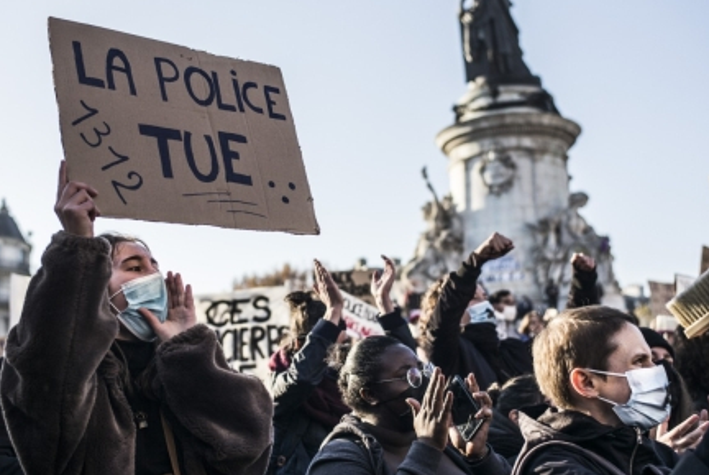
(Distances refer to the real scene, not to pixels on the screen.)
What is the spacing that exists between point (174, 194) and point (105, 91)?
16.2 inches

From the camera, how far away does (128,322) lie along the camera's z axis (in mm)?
3190

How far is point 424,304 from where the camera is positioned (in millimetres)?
6179

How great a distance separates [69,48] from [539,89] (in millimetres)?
21037

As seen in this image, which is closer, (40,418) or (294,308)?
(40,418)

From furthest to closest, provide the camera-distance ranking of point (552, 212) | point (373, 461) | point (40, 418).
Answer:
point (552, 212) > point (373, 461) > point (40, 418)

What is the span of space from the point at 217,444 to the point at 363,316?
6156 millimetres

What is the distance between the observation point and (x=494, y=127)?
73.2 feet

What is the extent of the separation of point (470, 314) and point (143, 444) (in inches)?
133

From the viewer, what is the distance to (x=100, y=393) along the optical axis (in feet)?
9.68

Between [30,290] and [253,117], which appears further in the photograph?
[253,117]

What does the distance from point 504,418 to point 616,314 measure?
1359 mm

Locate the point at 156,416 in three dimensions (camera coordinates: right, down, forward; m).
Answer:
(-0.58, 0.53, 3.05)

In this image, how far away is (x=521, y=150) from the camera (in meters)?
22.3

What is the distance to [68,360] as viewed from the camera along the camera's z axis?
277 centimetres

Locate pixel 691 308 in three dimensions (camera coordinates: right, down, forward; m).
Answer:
(1.35, 0.28, 4.17)

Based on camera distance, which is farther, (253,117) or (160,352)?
(253,117)

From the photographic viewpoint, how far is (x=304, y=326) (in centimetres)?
569

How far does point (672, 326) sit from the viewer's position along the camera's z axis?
9.09 meters

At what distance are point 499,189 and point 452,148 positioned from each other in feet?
5.38

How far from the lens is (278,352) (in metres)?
5.79

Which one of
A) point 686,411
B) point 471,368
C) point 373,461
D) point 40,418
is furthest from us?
point 471,368

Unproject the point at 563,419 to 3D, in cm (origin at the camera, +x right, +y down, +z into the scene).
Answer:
(61, 53, 306)
